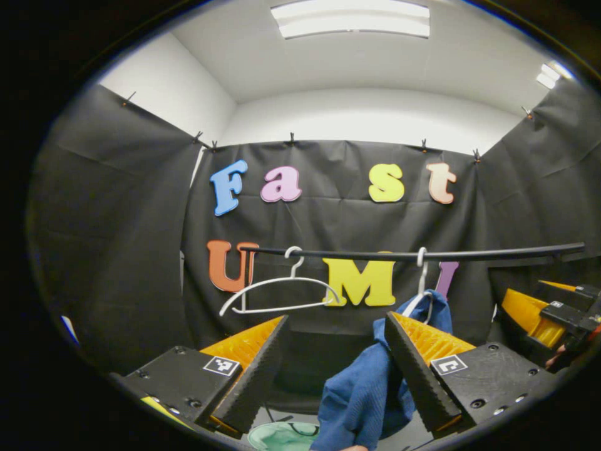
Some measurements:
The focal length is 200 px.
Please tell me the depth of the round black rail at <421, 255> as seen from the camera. 25.7 cm
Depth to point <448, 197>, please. 73.3 cm
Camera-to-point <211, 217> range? 100.3 cm
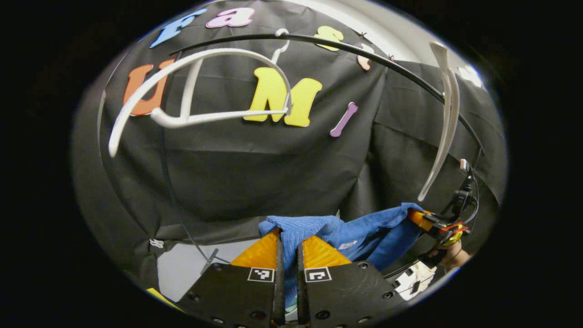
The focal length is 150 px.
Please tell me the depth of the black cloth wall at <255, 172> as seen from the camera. 66.6 cm
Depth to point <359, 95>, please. 68.5 cm
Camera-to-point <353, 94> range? 66.4 cm
